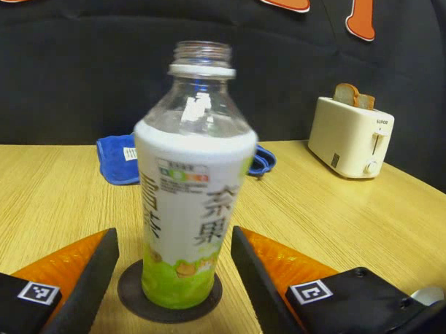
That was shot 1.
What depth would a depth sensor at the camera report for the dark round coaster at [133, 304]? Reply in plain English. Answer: Looks like 0.148 m.
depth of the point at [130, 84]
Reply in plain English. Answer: About 0.394 m.
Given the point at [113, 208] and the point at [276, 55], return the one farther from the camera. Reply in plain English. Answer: I'd go with the point at [276, 55].
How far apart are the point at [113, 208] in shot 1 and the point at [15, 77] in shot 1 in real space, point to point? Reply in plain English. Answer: That's roughly 0.353 m.
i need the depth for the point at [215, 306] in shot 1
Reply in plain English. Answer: Around 0.164 m.
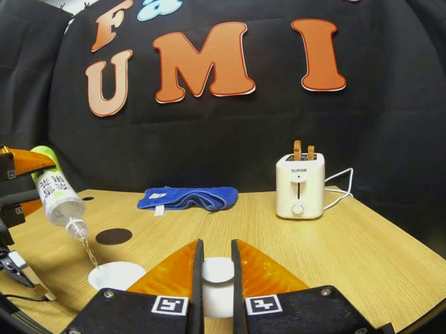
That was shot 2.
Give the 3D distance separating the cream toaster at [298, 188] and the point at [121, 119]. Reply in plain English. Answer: That's roughly 0.712 m.
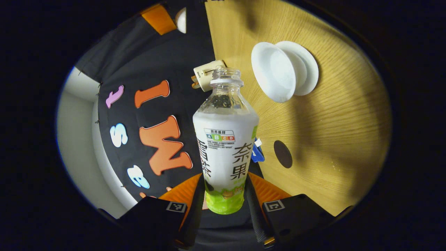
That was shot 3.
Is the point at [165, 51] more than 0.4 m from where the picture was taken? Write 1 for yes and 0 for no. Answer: 1
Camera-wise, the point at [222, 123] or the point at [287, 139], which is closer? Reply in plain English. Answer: It looks like the point at [222, 123] is nearer.
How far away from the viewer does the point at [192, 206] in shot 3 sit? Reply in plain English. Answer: I'd estimate 0.067 m.
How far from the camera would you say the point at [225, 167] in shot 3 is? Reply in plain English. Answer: Looks like 0.088 m.
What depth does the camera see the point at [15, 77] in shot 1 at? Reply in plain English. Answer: The camera is 0.280 m from the point at [15, 77] in shot 1.
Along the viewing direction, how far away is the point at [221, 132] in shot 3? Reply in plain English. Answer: It's 0.076 m away.
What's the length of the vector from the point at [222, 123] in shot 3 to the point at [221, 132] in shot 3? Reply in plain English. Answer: Straight line: 0.008 m.
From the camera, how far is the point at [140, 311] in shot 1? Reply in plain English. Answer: 0.143 m.
